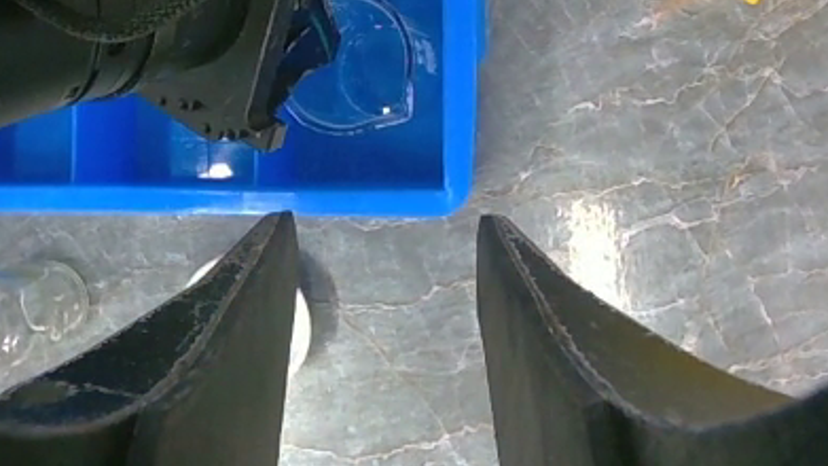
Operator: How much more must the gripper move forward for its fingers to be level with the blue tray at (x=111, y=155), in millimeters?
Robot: 159 millimeters
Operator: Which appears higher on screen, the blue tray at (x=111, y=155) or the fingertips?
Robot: the blue tray at (x=111, y=155)
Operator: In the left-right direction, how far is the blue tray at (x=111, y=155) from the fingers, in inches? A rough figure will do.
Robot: left by 5 inches
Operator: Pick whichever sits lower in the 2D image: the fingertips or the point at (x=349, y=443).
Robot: the point at (x=349, y=443)
